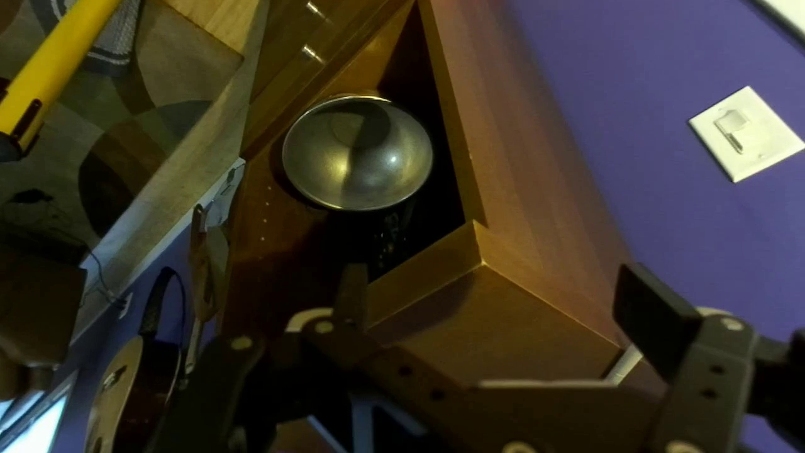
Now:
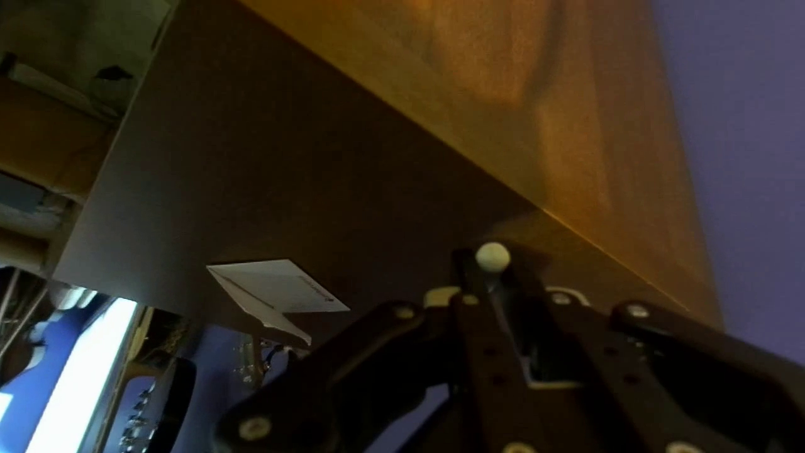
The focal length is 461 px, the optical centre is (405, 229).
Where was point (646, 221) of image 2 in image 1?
hidden
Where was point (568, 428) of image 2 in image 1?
on the gripper
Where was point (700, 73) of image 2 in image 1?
[634, 208]
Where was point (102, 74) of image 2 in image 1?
[17, 198]
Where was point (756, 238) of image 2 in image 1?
hidden
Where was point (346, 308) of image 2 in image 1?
hidden
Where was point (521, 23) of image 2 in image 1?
[555, 212]
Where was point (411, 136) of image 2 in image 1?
[549, 312]
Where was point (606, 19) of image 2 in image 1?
[576, 183]
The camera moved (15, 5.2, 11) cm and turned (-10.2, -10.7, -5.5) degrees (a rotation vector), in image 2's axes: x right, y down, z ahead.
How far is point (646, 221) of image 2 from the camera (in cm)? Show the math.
In image 1: hidden, so can't triangulate
Estimated depth ≈ 31.1 cm
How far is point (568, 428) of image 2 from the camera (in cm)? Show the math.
In image 1: it moves with the camera, so can't triangulate
Estimated depth ≈ 8.5 cm
